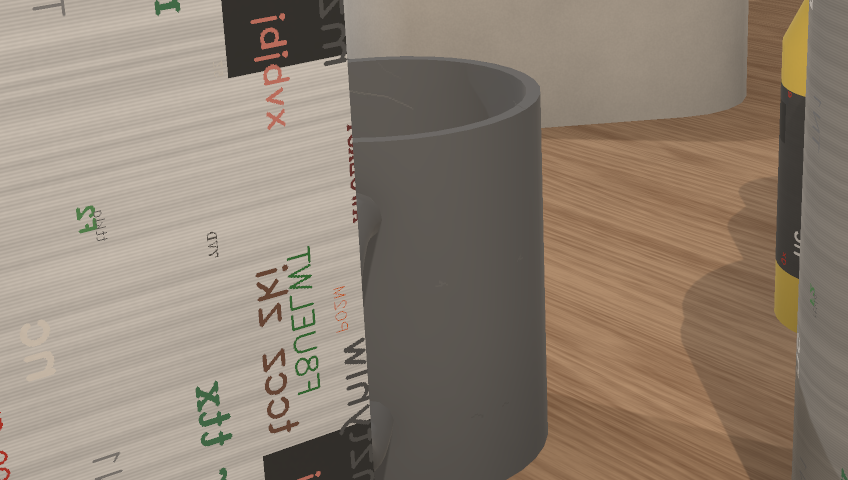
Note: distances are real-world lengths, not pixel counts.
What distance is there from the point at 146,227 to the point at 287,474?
4.1cm

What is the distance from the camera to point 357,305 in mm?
206

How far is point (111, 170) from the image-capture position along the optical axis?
18.1cm

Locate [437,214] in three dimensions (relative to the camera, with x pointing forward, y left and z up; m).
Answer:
(0.319, -0.003, 0.005)

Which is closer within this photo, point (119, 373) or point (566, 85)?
point (119, 373)

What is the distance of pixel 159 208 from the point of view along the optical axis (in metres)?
0.19

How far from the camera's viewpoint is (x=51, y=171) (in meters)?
0.18

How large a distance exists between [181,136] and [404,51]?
40.3cm

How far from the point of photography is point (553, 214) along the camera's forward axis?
19.94 inches

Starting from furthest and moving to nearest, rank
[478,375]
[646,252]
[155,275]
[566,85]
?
[566,85]
[646,252]
[478,375]
[155,275]

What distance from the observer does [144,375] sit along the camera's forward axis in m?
0.19

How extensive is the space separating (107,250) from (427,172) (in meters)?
0.14

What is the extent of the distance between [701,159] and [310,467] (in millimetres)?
365

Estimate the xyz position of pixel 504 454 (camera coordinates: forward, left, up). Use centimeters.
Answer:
(34.5, -1.7, -4.6)

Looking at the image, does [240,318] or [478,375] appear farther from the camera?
[478,375]

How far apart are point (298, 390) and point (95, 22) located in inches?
2.18

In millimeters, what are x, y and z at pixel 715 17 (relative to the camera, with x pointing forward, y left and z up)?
(592, -107, 82)

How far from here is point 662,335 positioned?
415 millimetres

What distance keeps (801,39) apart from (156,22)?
0.24 m

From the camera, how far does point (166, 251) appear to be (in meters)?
0.19

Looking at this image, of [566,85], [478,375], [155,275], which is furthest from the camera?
[566,85]

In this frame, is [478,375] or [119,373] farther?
[478,375]

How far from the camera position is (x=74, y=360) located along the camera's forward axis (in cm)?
18.5
